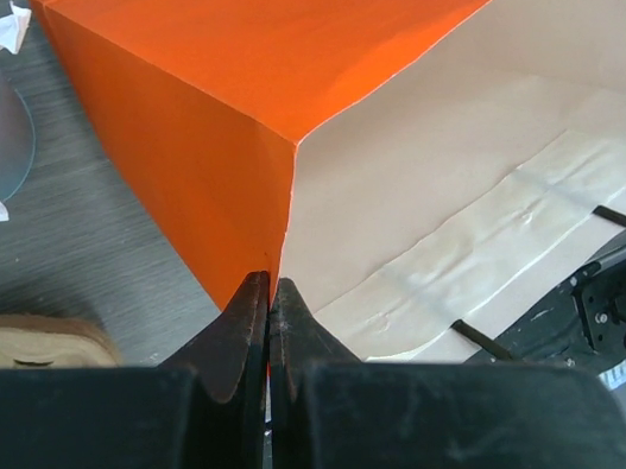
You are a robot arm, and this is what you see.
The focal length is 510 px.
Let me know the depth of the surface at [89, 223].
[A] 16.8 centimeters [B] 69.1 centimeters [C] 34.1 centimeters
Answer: C
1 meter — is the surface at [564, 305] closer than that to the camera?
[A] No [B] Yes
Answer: B
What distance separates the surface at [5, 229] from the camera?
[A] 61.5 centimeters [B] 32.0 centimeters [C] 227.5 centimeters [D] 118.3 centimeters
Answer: B
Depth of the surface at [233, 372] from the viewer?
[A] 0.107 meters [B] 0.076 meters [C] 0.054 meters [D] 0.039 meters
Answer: B
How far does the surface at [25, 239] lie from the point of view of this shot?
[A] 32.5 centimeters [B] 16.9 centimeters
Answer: A
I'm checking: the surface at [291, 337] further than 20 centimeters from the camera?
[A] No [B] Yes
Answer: A
